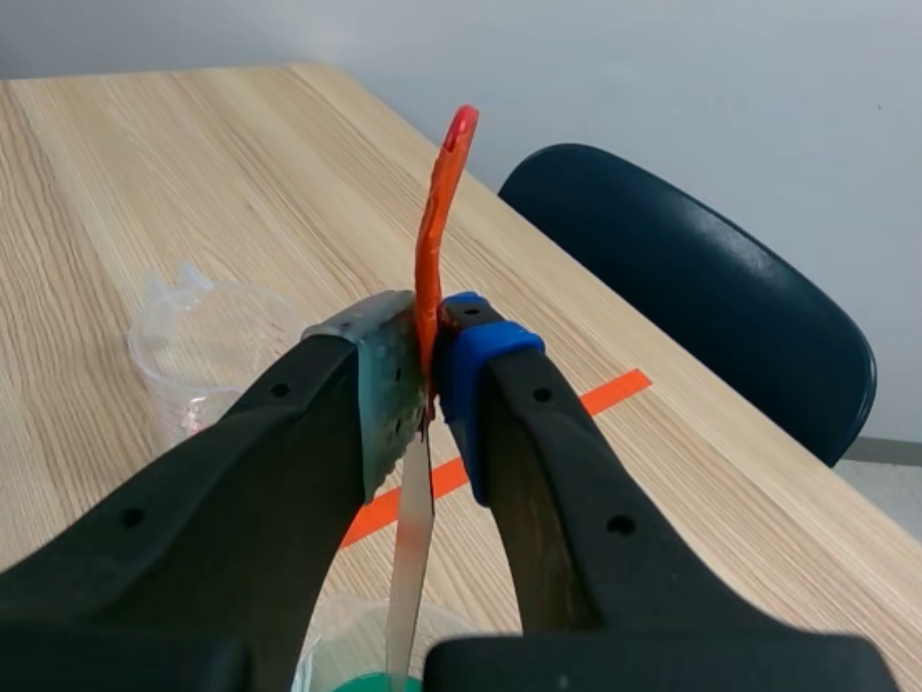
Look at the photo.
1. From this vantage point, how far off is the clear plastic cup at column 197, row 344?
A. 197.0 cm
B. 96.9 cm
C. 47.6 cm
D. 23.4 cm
C
